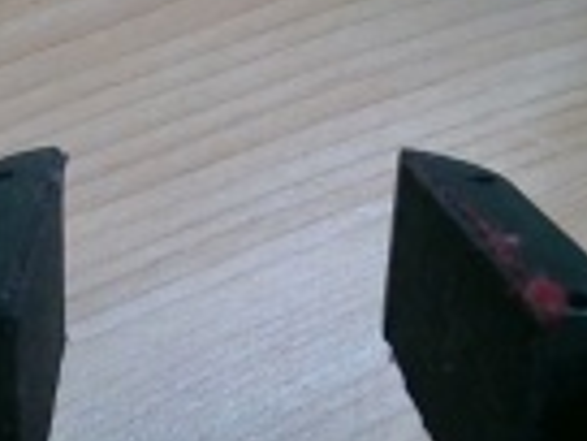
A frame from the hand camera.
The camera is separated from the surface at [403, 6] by 8.3 in.
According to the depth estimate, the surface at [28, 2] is 7.7 in from the camera.
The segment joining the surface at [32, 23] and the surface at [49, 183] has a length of 4.3 in.
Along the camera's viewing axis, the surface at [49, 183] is 3.6 in out.
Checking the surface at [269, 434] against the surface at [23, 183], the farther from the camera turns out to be the surface at [269, 434].
